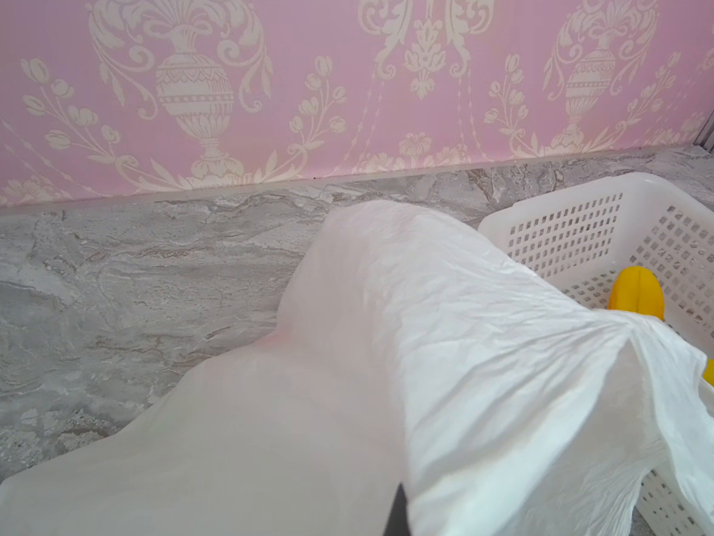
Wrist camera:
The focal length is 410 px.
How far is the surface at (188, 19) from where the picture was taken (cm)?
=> 47.2 cm, roughly.
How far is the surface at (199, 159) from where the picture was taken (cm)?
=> 58.2 cm, roughly.
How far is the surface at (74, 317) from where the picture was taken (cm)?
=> 44.9 cm, roughly.
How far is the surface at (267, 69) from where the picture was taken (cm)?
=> 51.6 cm, roughly.
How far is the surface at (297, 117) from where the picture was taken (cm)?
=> 56.0 cm, roughly.
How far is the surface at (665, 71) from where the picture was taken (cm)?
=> 59.6 cm, roughly.
